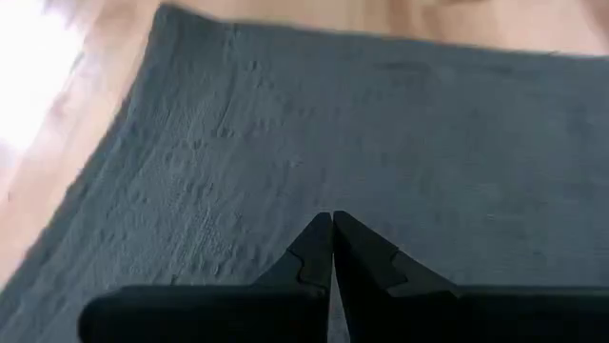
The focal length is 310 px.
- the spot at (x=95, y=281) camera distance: 5.4 in
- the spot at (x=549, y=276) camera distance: 4.7 in
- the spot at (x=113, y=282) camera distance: 5.4 in
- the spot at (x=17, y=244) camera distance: 5.9 in
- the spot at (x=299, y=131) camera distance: 6.2 in
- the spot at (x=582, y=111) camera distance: 5.6 in
